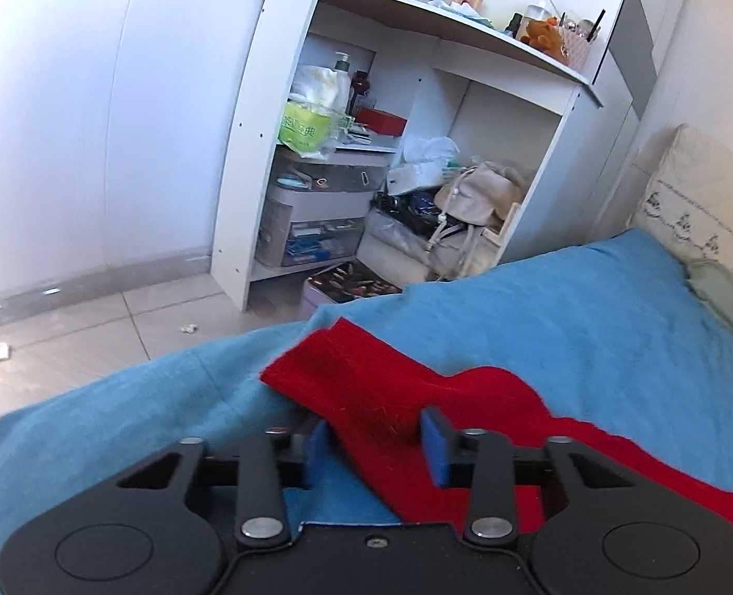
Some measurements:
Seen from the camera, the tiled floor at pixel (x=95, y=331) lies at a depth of 28.0 inches.
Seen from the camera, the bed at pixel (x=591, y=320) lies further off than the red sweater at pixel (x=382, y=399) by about 7.5 inches.
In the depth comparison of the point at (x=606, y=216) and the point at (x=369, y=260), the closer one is the point at (x=369, y=260).
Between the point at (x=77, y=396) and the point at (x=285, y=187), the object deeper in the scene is the point at (x=285, y=187).
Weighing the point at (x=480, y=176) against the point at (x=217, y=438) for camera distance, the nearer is the point at (x=217, y=438).
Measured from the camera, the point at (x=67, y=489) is 3.6 inches away.
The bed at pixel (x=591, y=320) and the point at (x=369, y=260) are 27.5 inches apart.
